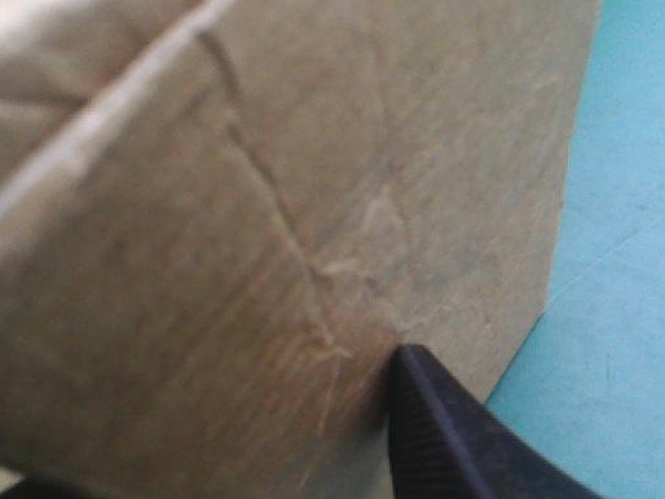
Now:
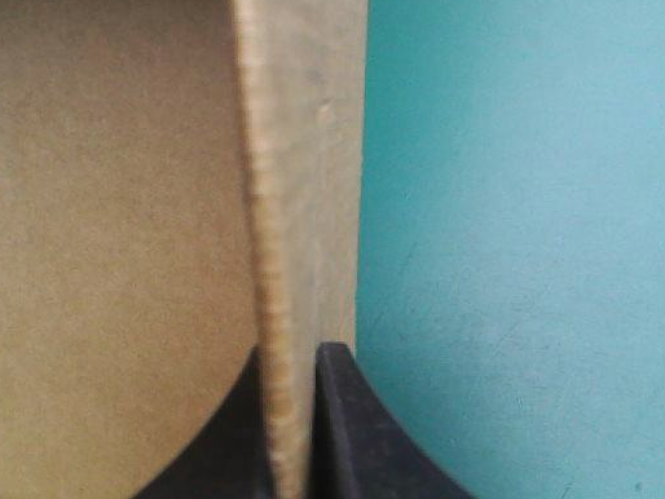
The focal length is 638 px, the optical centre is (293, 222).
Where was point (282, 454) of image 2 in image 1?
moved
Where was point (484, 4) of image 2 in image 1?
out of view
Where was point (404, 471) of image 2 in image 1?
on the gripper
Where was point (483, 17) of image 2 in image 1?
out of view
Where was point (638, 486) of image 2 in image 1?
out of view
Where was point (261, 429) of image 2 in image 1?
on the gripper
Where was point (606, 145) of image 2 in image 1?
out of view
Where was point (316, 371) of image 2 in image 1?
on the gripper
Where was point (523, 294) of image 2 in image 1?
[664, 180]
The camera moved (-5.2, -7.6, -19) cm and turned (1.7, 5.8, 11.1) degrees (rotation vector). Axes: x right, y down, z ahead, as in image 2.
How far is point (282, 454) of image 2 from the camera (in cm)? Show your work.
Match in image 1: it moved, so can't triangulate
Depth ≈ 8.3 cm
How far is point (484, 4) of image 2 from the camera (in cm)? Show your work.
Match in image 1: out of view, so can't triangulate
Depth ≈ 50.5 cm
